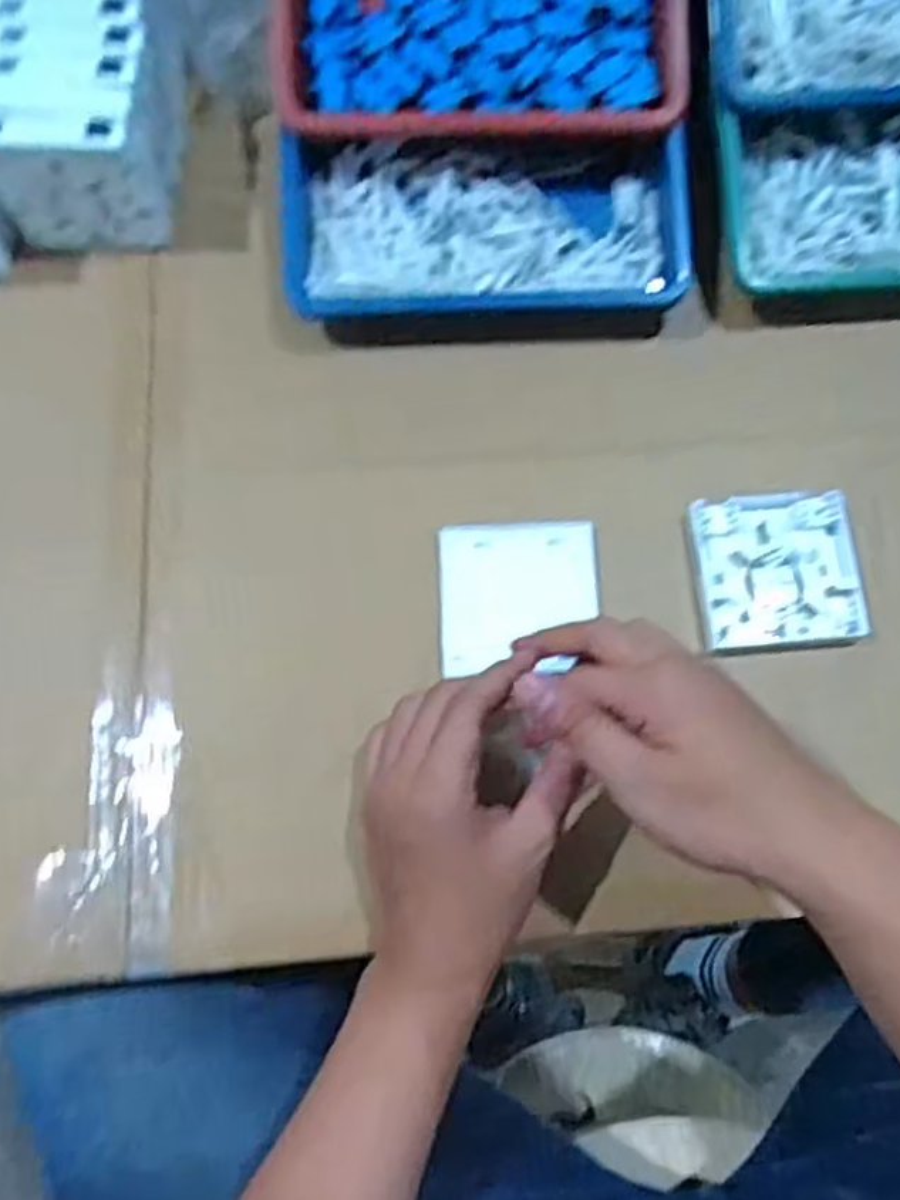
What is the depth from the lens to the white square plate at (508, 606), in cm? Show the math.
Opposite edges: (439, 598), (600, 598)
Actual size across the line of sight ≈ 9.0 cm
Apparent size = 600 - 439 = 161 px
Focal length ≈ 930 px
Distance = focal length · actual size / apparent size = 930 · 9.0 / 161 = 52.0 cm
